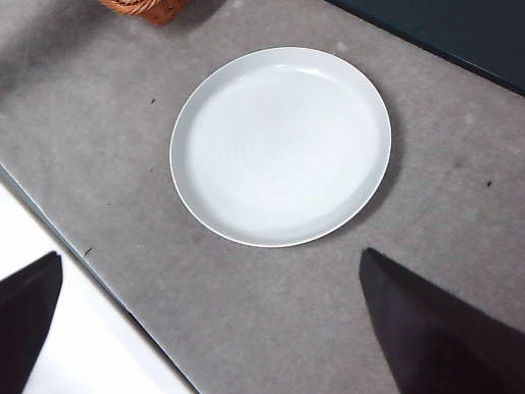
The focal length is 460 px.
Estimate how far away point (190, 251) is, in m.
0.386
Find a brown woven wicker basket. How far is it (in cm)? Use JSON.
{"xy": [160, 2], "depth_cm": 44.7}
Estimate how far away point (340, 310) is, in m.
0.334
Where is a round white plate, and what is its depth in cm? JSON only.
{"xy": [279, 150], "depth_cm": 39.6}
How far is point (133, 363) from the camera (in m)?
0.361
